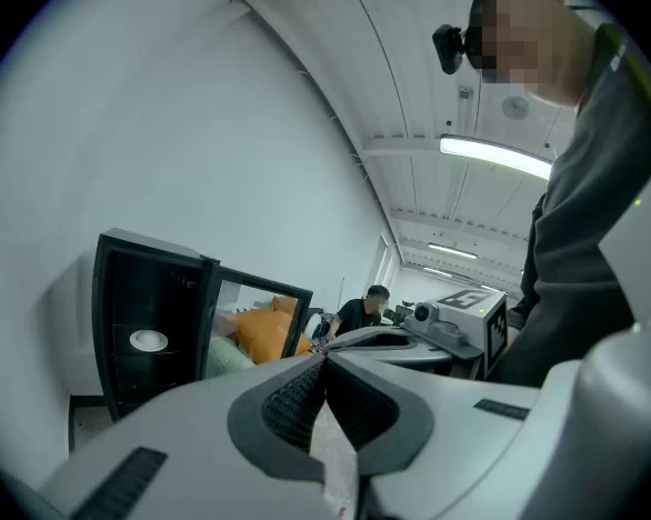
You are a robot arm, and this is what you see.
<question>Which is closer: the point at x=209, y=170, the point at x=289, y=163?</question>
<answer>Between the point at x=289, y=163 and the point at x=209, y=170, the nearer to the camera turns out to be the point at x=209, y=170.</answer>
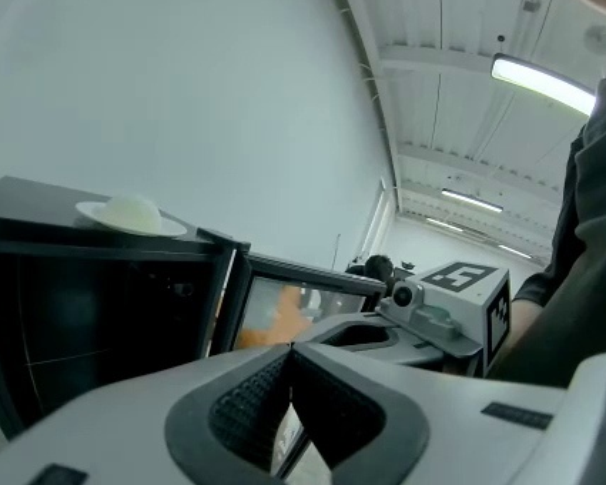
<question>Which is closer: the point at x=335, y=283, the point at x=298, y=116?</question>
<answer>Between the point at x=298, y=116 and the point at x=335, y=283, the nearer to the camera turns out to be the point at x=335, y=283.</answer>
